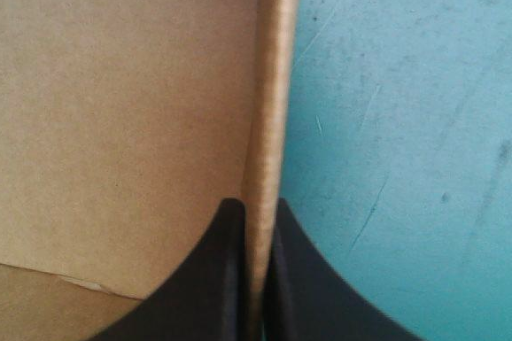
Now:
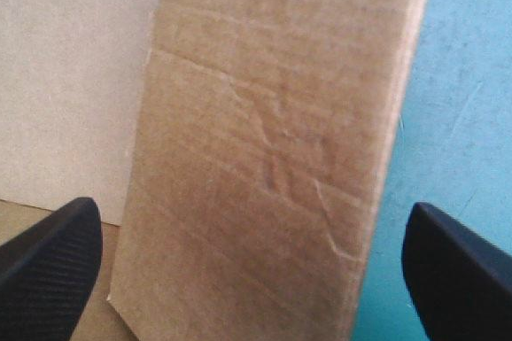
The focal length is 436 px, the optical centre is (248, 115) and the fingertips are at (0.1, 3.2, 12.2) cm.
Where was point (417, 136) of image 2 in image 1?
[333, 135]
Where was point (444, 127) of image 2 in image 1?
[354, 125]
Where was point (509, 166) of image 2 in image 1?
[412, 152]
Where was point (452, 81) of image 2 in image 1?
[356, 86]
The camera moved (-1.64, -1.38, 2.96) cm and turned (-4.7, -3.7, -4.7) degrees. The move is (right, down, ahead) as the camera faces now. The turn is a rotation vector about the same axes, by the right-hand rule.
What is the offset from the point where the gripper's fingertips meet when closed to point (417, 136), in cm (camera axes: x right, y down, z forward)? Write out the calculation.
Same point in image 1: (333, 135)
Lens distortion: small
Without the rotation = (333, 135) rotated by (4.7, 3.7, 4.7) degrees = (362, 107)
Disparity in x = 362 - 417 = -55 px
Pixels from centre = 362 - 248 = 114 px
Depth = (focal length × move right - pixels from centre × move ahead) / disparity = (436 × (-1.64) - 114 × 2.96) / (-55) = (-715.04 - 337.44) / (-55) = -1052.48 / (-55) = 19.1 cm
Right of the camera = (x - centre x) × depth / focal length = (417 - 248) × 19.1 / 436 = 7.4 cm
Down from the camera = (y - centre y) × depth / focal length = (136 - 115) × 19.1 / 436 = 0.9 cm
Offset = (right, down, depth) - fingertips = (7.4, 0.9, 19.1) - (0.1, 3.2, 12.2) = (7.3, -2.3, 6.9) cm
Between the fingers? no
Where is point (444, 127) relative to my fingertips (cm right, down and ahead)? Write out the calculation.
Same point in image 1: (354, 125)
Lens distortion: small
Without the rotation = (354, 125) rotated by (4.7, 3.7, 4.7) degrees = (385, 99)
Disparity in x = 385 - 444 = -59 px
Pixels from centre = 385 - 248 = 137 px
Depth = (focal length × move right - pixels from centre × move ahead) / disparity = (436 × (-1.64) - 137 × 2.96) / (-59) = (-715.04 - 405.52) / (-59) = -1120.56 / (-59) = 19.0 cm
Right of the camera = (x - centre x) × depth / focal length = (444 - 248) × 19.0 / 436 = 8.5 cm
Down from the camera = (y - centre y) × depth / focal length = (127 - 115) × 19.0 / 436 = 0.5 cm
Offset = (right, down, depth) - fingertips = (8.5, 0.5, 19.0) - (0.1, 3.2, 12.2) = (8.4, -2.7, 6.8) cm
Between the fingers? no
